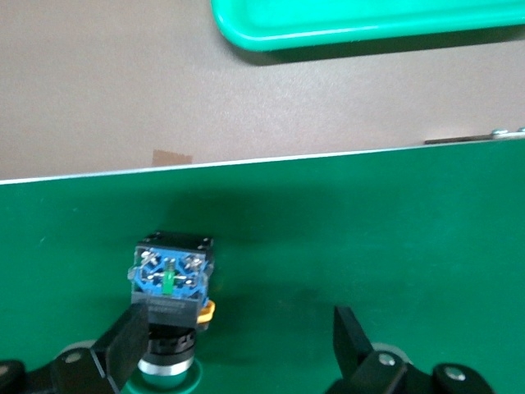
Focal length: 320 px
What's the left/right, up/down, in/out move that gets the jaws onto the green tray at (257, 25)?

0.7 cm to the right, 17.1 cm up, 7.2 cm forward.

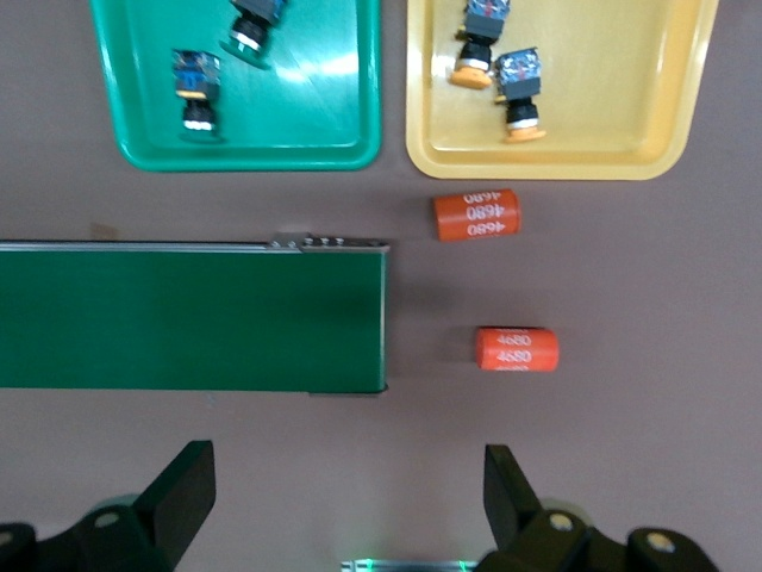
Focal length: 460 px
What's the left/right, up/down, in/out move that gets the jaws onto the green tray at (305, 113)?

6.4 cm to the left, 19.6 cm up, 31.4 cm forward.

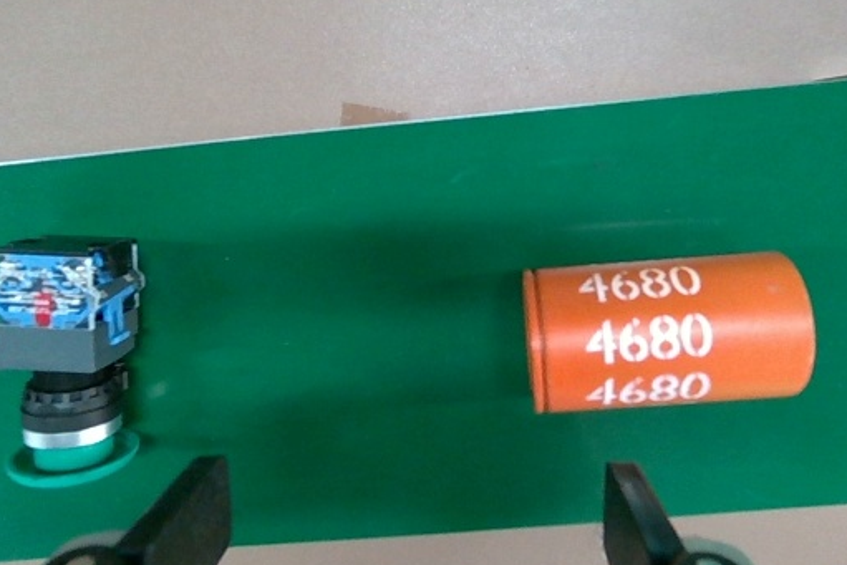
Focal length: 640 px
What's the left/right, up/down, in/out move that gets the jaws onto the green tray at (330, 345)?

3.5 cm to the left, 1.8 cm up, 6.1 cm forward.

